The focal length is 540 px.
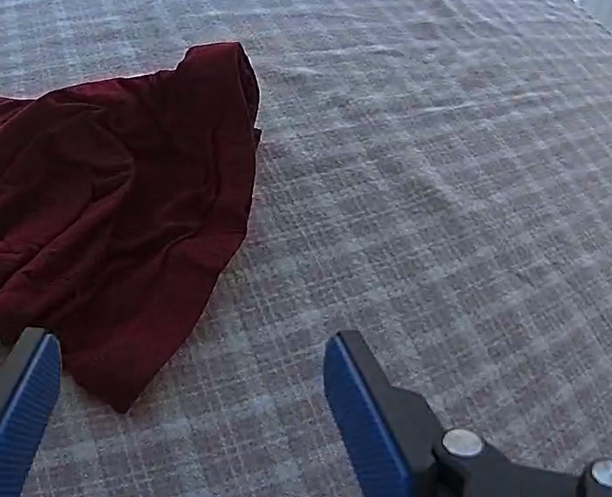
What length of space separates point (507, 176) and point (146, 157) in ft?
0.95

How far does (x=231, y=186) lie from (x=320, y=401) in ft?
0.45

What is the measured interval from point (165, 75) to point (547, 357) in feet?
1.04

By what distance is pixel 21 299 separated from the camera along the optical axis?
23.9cm

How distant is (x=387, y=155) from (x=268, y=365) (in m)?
0.20

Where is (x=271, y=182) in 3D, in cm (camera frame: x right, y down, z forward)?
(-2.3, -4.5, 36.8)

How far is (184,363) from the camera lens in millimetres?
280

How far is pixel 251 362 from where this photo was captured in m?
0.29

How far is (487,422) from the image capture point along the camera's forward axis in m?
0.30

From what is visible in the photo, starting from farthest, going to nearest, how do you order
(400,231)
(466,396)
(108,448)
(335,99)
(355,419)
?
1. (335,99)
2. (400,231)
3. (466,396)
4. (108,448)
5. (355,419)

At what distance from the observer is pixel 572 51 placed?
0.61 m

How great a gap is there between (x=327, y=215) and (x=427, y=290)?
0.272 ft

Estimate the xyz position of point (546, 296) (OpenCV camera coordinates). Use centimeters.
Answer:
(17.6, 3.7, 36.4)

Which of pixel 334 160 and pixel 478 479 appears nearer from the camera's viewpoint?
pixel 478 479

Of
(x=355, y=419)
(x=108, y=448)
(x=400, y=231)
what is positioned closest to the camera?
(x=355, y=419)

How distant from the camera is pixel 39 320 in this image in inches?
9.69

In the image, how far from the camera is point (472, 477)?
75mm

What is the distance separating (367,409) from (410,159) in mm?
335

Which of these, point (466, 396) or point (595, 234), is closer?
point (466, 396)

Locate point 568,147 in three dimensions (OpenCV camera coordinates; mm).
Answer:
(261, -89, 476)

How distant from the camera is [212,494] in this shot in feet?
0.80

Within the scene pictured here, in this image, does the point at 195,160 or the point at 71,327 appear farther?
the point at 195,160

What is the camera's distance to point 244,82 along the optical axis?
32.2 cm
